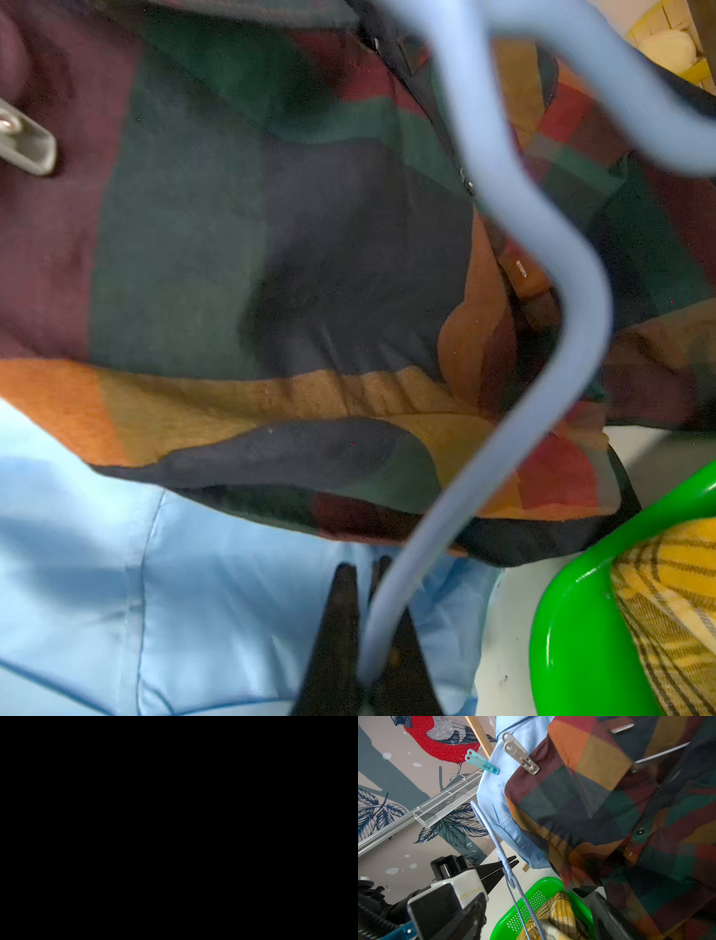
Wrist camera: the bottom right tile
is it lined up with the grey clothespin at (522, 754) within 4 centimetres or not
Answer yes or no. No.
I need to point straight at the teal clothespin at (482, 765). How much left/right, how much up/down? Move the gripper 10 centimetres to the left and 8 centimetres up.
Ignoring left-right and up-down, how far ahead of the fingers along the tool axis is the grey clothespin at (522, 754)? 10 centimetres ahead.
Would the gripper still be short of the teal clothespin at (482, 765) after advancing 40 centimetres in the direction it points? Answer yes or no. No.
